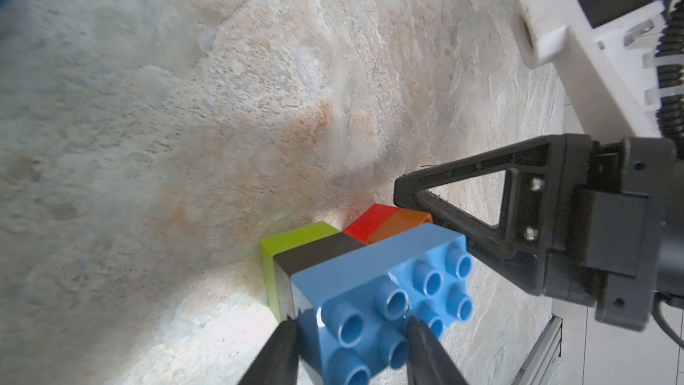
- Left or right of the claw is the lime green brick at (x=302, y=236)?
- Left.
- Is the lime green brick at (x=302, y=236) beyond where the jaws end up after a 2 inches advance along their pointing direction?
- No.
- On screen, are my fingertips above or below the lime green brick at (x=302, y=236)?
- Below.
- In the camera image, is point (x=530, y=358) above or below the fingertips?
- Below.
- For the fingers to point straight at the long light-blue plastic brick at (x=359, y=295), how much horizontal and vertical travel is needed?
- Right 0.0 inches and up 0.9 inches.
